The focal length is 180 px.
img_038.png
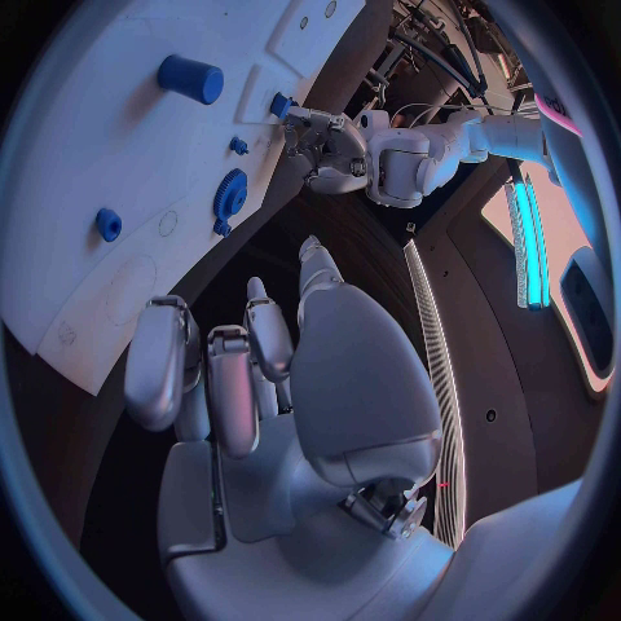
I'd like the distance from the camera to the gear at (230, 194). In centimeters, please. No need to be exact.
19

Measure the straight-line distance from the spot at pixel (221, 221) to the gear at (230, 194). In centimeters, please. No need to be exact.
4

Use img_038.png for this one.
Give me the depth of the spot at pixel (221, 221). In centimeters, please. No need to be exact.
21

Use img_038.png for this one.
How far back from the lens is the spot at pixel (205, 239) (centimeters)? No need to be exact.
21

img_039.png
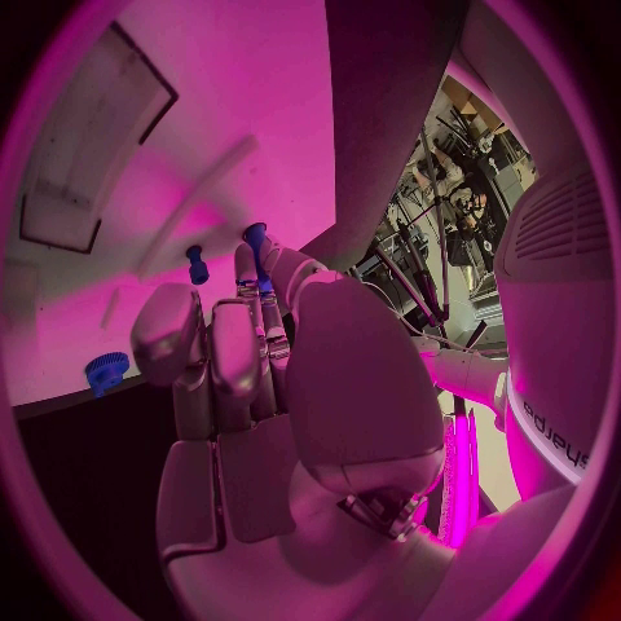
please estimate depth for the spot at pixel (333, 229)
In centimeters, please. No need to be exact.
25

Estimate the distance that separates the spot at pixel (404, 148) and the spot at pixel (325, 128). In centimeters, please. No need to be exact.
13

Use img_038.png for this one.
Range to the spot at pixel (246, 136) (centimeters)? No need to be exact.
16

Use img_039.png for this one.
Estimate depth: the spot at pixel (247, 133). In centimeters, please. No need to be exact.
7

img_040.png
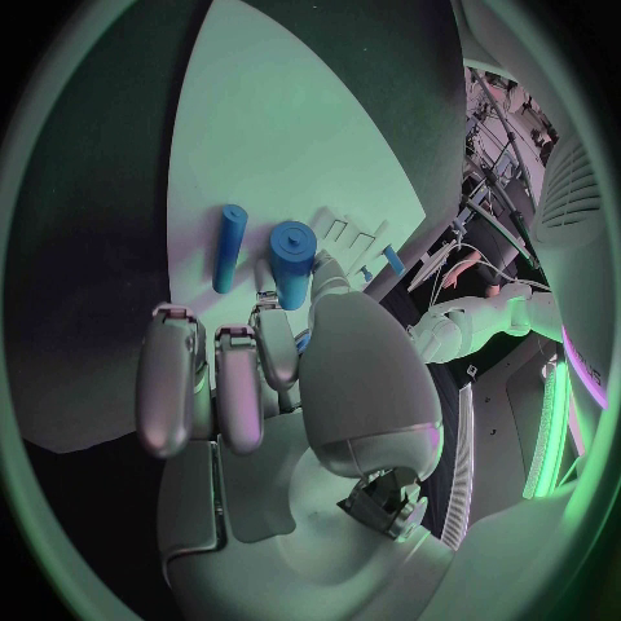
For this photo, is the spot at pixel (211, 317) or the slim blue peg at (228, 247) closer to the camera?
slim blue peg at (228, 247)

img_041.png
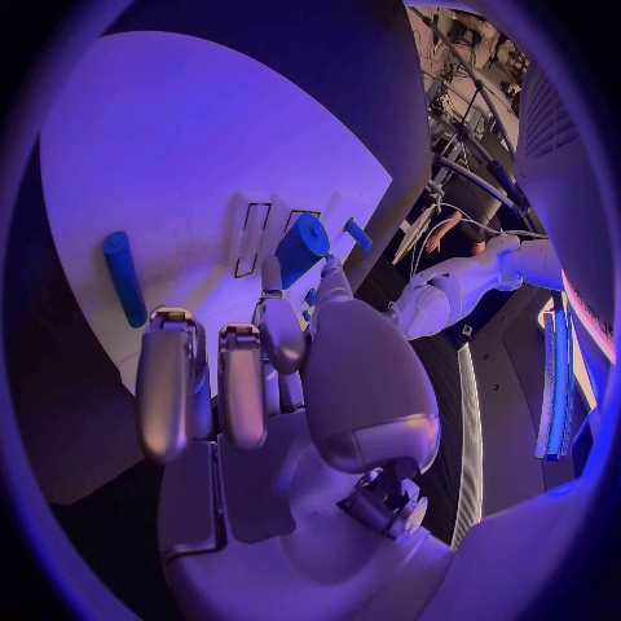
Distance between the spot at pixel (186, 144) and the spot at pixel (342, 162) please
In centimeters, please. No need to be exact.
14

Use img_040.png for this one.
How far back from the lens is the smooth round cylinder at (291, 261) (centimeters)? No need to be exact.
11

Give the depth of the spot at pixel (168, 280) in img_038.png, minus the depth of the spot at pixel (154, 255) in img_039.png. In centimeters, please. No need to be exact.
8

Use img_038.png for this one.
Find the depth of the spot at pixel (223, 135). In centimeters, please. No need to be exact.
13

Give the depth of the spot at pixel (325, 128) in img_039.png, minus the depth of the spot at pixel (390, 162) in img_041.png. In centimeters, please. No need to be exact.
-13

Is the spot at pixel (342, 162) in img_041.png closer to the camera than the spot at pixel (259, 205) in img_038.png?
Yep

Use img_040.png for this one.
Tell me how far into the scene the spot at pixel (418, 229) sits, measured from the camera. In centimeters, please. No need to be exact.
33

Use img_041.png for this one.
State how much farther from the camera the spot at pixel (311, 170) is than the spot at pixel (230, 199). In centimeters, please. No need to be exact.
3

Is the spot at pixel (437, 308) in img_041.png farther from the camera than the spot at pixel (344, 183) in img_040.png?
Yep

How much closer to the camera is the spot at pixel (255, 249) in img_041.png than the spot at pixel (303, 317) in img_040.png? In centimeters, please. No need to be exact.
16

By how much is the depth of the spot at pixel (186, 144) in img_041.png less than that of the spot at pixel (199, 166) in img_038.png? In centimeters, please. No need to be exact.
7

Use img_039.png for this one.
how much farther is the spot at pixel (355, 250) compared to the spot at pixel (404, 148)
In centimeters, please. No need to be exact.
28

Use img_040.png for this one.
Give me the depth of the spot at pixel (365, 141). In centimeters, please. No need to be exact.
10

